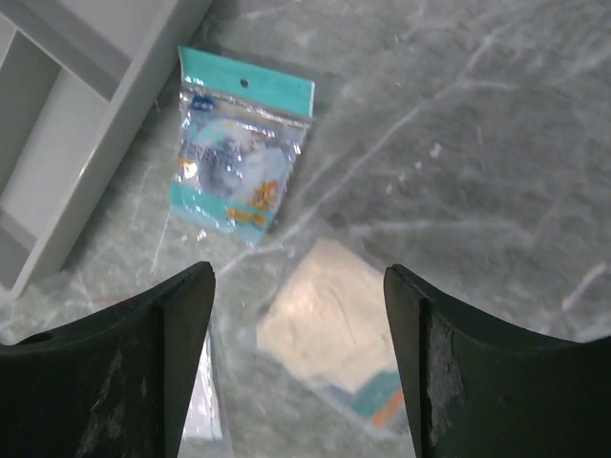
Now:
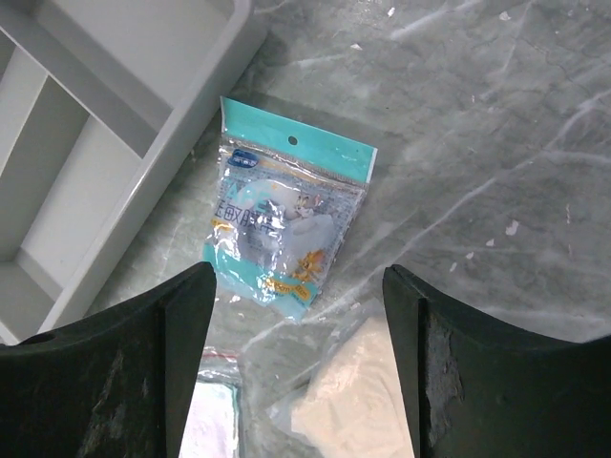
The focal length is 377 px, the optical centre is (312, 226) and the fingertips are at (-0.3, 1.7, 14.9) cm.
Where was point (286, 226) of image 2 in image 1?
[243, 160]
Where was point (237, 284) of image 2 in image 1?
[202, 218]
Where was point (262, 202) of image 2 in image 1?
[220, 140]
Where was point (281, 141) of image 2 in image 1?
[234, 85]
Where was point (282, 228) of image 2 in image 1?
[238, 162]
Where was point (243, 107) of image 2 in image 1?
[199, 55]
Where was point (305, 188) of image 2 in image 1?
[257, 126]
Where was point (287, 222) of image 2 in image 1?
[243, 157]
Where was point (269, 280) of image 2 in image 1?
[230, 210]
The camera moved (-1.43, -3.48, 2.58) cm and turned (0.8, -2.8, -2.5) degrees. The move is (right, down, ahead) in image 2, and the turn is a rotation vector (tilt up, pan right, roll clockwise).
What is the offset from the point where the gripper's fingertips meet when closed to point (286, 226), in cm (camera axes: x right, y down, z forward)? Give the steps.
Same point in image 1: (243, 160)
Lens distortion: small
Without the rotation = (243, 160) rotated by (-0.8, 2.8, 2.5) degrees = (265, 163)
Parallax in y = 163 - 226 = -63 px
Pixels from centre = 163 - 226 = -63 px
Depth = (focal length * move down - pixels from centre * move ahead) / parallax = (377 * (-3.48) - (-63) * 2.58) / (-63) = (-1311.96 - (-162.54)) / (-63) = -1149.42 / (-63) = 18.2 cm
Right of the camera = (x - centre x) * depth / focal length = (286 - 312) * 18.2 / 377 = -1.3 cm
Down from the camera = (y - centre y) * depth / focal length = (226 - 226) * 18.2 / 377 = 0.0 cm
From the fingertips = (right, down, depth) - fingertips = (-1.3, 0.0, 18.2) - (-0.3, 1.7, 14.9) = (-1.0, -1.7, 3.3) cm
Is that point where the fingertips would close? no
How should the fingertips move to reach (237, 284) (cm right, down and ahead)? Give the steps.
Same point in image 1: (202, 218)
Lens distortion: small
Without the rotation = (202, 218) rotated by (-0.8, 2.8, 2.5) degrees = (222, 219)
Parallax in y = 219 - 284 = -65 px
Pixels from centre = 219 - 226 = -7 px
Depth = (focal length * move down - pixels from centre * move ahead) / parallax = (377 * (-3.48) - (-7) * 2.58) / (-65) = (-1311.96 - (-18.06)) / (-65) = -1293.9 / (-65) = 19.9 cm
Right of the camera = (x - centre x) * depth / focal length = (237 - 312) * 19.9 / 377 = -4.0 cm
Down from the camera = (y - centre y) * depth / focal length = (284 - 226) * 19.9 / 377 = 3.1 cm
From the fingertips = (right, down, depth) - fingertips = (-4.0, 3.1, 19.9) - (-0.3, 1.7, 14.9) = (-3.7, 1.4, 5.0) cm
Is that point where the fingertips would close? no
